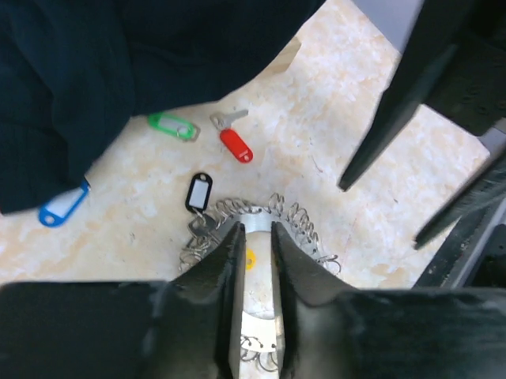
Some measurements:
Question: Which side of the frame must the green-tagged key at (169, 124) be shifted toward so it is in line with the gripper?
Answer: right

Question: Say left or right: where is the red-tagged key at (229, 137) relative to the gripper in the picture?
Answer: left

